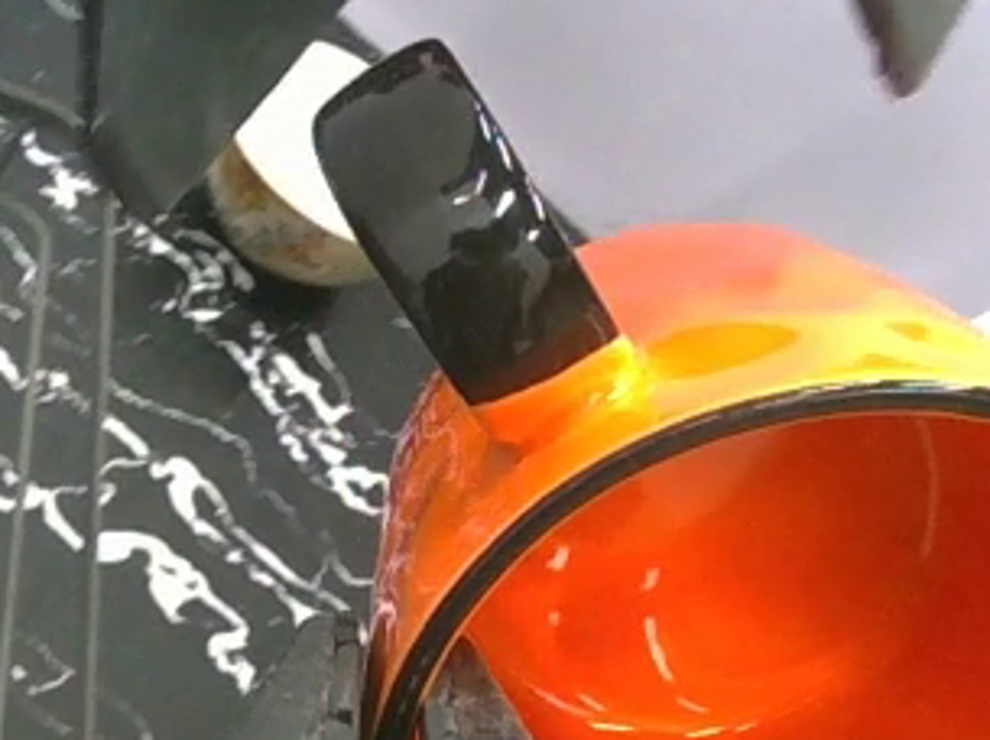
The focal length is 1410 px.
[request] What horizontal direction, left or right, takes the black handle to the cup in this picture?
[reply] right
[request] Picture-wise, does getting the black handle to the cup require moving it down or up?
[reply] down
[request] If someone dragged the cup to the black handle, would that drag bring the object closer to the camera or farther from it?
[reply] closer
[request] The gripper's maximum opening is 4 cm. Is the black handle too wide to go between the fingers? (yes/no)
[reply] no
